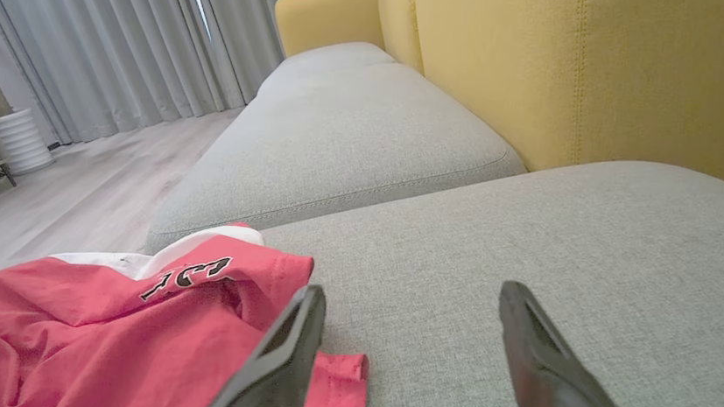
In the depth comparison of the point at 383,19 and the point at 298,69, the closer one is the point at 298,69.
The real-world distance between the point at 74,144 and the point at 134,184 is approximately 1.83m.
In camera coordinates, the point at 349,19 has a depth of 2.60m.
